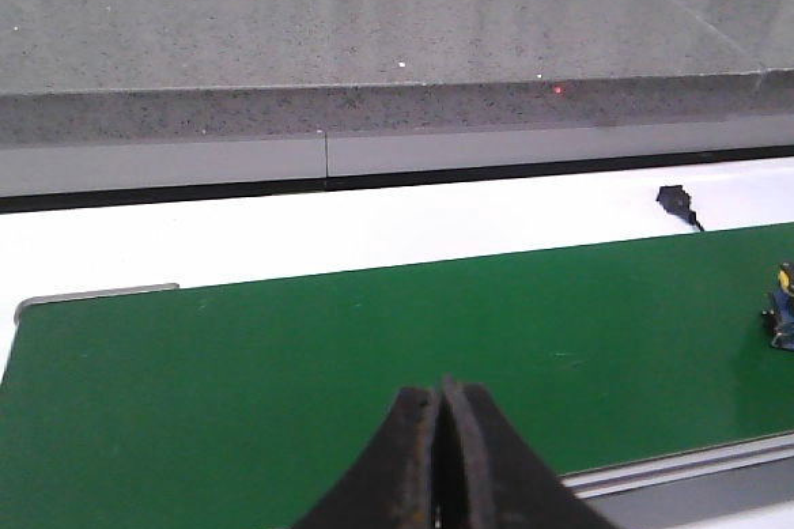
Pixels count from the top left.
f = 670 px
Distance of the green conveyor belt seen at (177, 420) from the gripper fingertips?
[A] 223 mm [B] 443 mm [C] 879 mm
[A]
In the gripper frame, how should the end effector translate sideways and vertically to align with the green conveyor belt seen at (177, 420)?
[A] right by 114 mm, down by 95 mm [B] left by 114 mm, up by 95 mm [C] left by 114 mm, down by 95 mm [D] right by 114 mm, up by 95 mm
[C]
